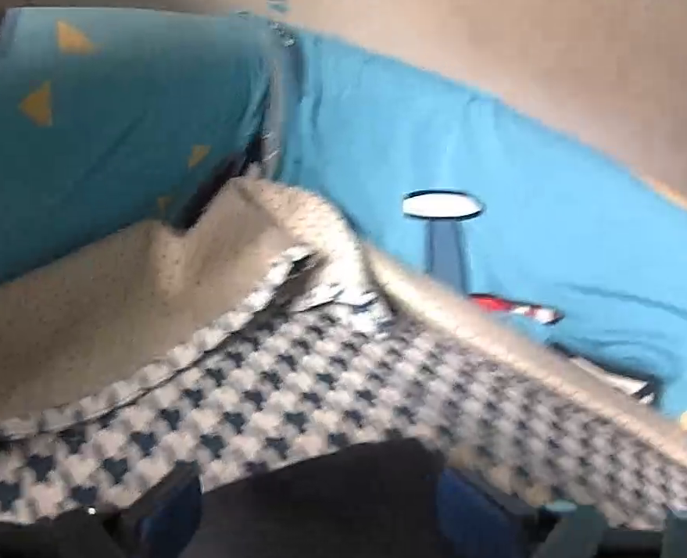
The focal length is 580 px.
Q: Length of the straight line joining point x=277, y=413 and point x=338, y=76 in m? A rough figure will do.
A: approx 0.28m
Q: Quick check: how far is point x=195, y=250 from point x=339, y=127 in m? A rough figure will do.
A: Roughly 0.17m.
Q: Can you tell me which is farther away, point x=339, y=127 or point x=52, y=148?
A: Point x=339, y=127, by depth.
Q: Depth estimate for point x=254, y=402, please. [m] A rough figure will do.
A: Looks like 0.29m.
